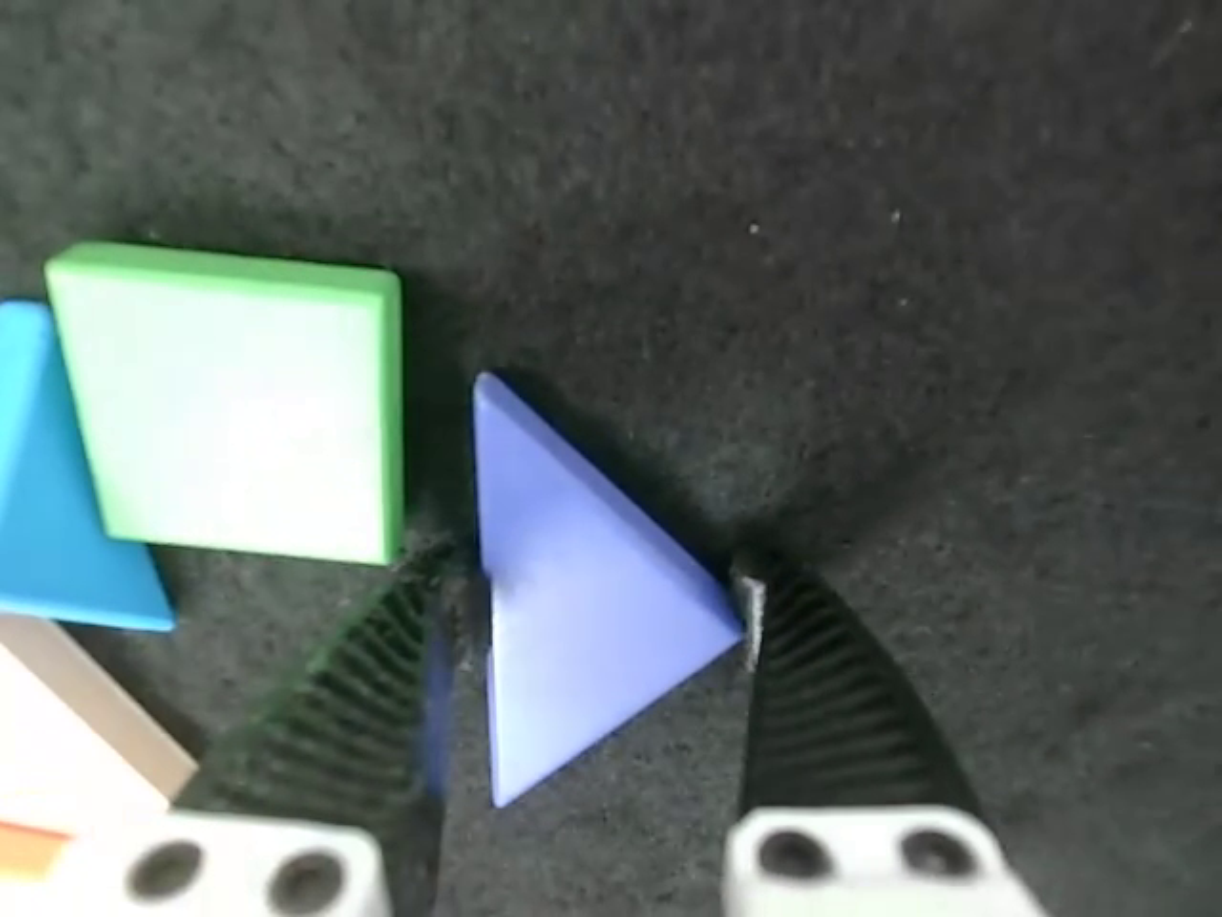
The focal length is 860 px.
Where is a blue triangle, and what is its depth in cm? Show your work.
Position in the image: (608, 616)
Edges: (492, 590), (713, 579)
Size in the image = sqrt((713 - 492)**2 + (590 - 579)**2) = 221 px
Real size ~ 2.9 cm
Depth = focal length * real size / size in the image = 860 * 2.9 / 221 = 11.3 cm
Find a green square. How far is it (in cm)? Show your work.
Position in the image: (239, 392)
Edges: (73, 387), (402, 418)
Size in the image = sqrt((402 - 73)**2 + (418 - 387)**2) = 330 px
Real size ~ 3.6 cm
Depth = focal length * real size / size in the image = 860 * 3.6 / 330 = 9.4 cm
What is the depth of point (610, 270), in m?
0.095
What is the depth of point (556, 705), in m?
0.121
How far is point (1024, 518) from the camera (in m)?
0.108
